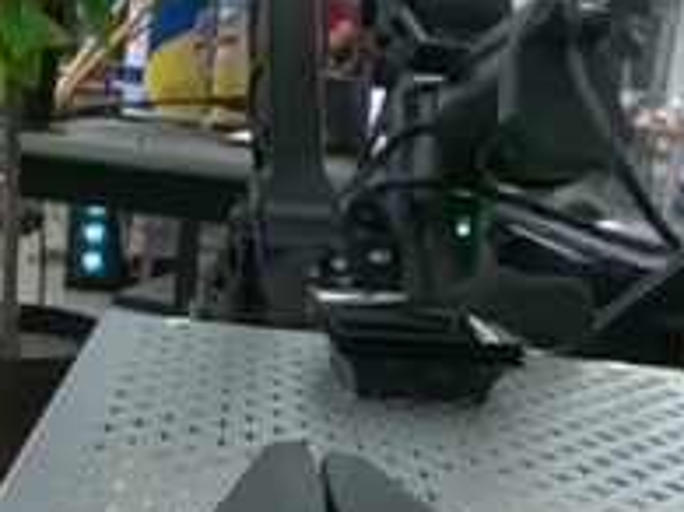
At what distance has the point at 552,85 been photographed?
19.87 inches

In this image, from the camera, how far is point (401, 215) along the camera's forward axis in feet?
1.812

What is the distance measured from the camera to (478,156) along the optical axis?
543 millimetres

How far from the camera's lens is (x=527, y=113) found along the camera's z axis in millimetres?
504

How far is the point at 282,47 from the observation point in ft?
2.465

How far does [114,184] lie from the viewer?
3.953 feet

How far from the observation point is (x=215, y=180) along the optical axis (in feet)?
3.938

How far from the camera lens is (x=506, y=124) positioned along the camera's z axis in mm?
510

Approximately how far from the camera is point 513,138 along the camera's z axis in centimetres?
51.1
